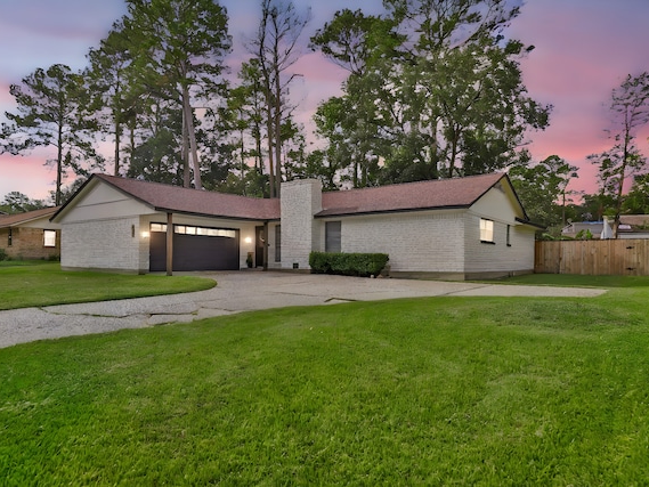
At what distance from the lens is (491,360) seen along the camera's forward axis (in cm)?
348

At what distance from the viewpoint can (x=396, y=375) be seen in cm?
322

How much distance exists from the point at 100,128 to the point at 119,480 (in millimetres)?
38171

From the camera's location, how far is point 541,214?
26.9 meters

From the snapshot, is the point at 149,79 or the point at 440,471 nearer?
the point at 440,471

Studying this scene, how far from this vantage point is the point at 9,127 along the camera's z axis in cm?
3234

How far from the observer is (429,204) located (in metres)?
13.9

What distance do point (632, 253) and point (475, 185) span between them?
7.25 metres

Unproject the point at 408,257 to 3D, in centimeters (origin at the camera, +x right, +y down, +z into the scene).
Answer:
(312, 51, 1436)

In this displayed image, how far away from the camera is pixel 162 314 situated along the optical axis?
625cm

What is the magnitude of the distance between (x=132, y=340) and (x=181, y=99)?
27.2 meters

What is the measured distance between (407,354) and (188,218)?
1459 centimetres

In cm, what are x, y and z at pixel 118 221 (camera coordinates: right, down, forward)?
(-874, -91, 1620)

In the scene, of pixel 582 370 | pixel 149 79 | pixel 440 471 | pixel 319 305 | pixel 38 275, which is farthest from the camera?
pixel 149 79

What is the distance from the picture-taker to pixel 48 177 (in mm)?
34745

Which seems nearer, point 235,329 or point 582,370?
point 582,370

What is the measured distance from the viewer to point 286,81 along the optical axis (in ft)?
88.0

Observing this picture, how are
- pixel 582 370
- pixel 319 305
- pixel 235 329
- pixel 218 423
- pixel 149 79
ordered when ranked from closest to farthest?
pixel 218 423
pixel 582 370
pixel 235 329
pixel 319 305
pixel 149 79

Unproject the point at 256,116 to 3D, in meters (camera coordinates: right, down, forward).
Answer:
(-5.21, -9.61, 29.25)

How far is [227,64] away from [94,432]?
28866 mm

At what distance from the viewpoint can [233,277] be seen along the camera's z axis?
13.8 meters

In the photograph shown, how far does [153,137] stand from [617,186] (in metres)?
34.7

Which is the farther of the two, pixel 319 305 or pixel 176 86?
pixel 176 86
